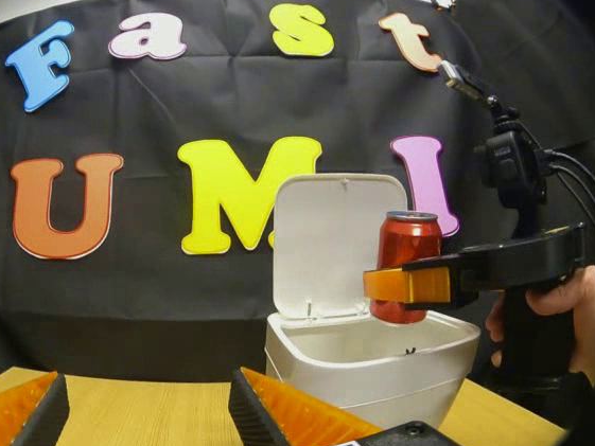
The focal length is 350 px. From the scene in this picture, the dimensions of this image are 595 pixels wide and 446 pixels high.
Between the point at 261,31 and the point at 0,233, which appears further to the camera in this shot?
the point at 261,31

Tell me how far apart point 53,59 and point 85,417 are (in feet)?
3.655

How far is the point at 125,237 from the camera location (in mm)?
723

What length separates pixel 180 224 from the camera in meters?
0.770

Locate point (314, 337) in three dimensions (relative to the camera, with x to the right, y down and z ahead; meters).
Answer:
(0.031, 0.164, 0.423)

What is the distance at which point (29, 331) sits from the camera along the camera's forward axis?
0.590 m

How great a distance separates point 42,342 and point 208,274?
463mm

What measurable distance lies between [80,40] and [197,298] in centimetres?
95.3

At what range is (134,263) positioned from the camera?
71.2 centimetres

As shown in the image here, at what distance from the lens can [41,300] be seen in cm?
61.8

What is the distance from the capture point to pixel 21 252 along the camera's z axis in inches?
24.71

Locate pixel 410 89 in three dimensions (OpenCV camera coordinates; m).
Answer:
(0.390, -0.441, 0.934)

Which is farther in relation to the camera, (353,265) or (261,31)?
(261,31)

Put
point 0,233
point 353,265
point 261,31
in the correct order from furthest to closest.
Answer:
point 261,31 → point 0,233 → point 353,265

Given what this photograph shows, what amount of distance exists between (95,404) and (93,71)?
0.997 m

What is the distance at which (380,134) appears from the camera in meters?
0.934

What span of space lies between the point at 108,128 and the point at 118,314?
55.4 centimetres

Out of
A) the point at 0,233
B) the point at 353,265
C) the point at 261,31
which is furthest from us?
the point at 261,31

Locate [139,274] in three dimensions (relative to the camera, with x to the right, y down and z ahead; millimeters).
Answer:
(-358, 138, 707)

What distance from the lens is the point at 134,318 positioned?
0.668m

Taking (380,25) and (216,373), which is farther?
(380,25)

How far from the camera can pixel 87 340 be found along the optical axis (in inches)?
24.86

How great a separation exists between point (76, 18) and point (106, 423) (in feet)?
4.297
